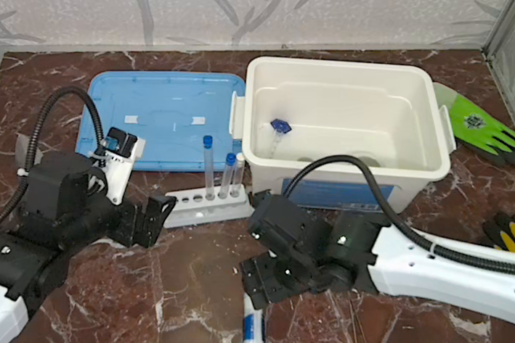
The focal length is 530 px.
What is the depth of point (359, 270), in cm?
56.1
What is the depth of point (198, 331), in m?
0.856
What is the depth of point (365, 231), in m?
0.581
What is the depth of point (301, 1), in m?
1.202
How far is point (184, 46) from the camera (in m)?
1.262
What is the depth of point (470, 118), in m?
1.105
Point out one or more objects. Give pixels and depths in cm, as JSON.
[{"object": "white test tube rack", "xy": [205, 205], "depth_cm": 94.7}, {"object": "white plastic storage bin", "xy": [291, 112], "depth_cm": 108.7}, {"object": "yellow black work glove", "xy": [506, 231], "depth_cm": 92.9}, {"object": "metal garden trowel", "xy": [22, 140], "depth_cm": 110.8}, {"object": "green black work glove", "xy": [472, 125], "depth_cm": 109.4}, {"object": "blue plastic bin lid", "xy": [173, 113], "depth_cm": 112.0}]
